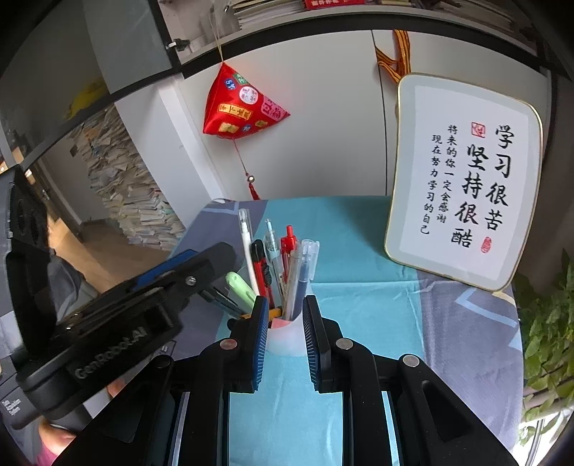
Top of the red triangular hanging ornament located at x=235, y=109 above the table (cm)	25.4
